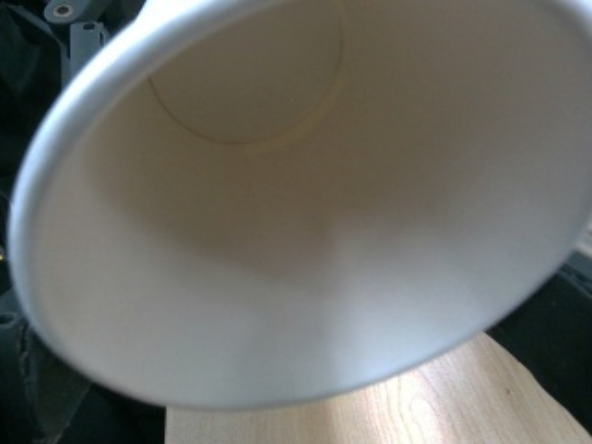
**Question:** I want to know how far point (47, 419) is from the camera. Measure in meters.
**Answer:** Somewhere near 0.06 meters.

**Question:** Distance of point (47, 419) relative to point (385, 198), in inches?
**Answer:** Straight line: 3 inches.

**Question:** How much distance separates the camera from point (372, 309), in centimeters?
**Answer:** Close to 10 centimeters.

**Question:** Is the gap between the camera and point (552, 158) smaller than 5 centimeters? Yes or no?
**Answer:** no

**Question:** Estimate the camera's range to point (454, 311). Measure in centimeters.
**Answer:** Maybe 9 centimeters.

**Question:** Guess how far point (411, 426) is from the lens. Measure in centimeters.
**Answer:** Point (411, 426) sits about 19 centimeters away.

